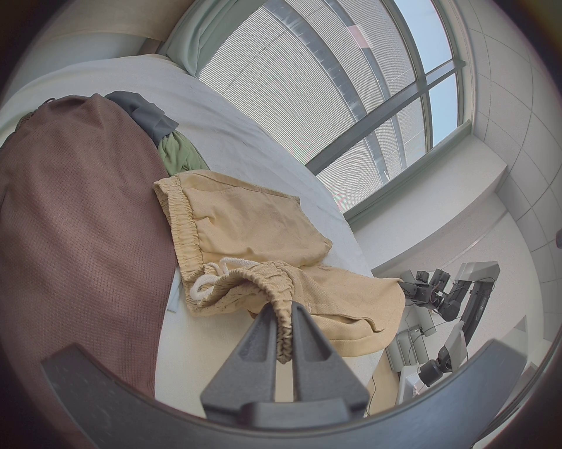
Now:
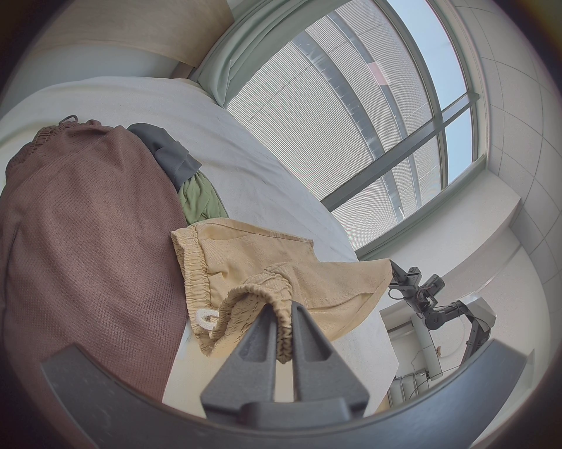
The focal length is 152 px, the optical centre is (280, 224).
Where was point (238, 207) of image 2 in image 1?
[220, 165]
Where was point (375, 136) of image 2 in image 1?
[357, 100]
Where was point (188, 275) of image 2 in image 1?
[173, 220]
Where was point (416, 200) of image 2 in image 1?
[401, 164]
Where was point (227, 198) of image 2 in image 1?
[208, 157]
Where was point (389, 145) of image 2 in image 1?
[372, 107]
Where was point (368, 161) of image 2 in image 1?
[351, 123]
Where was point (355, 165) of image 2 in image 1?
[338, 127]
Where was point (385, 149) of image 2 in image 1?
[367, 111]
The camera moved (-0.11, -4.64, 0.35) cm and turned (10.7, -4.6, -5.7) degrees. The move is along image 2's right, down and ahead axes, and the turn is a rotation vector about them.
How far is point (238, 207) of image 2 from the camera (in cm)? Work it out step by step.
Match in image 1: (220, 165)
Lens distortion: too large to triangulate
Depth: about 35.0 cm
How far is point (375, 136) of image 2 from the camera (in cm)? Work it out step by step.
Match in image 1: (357, 100)
Lens distortion: too large to triangulate
Depth: about 110.6 cm
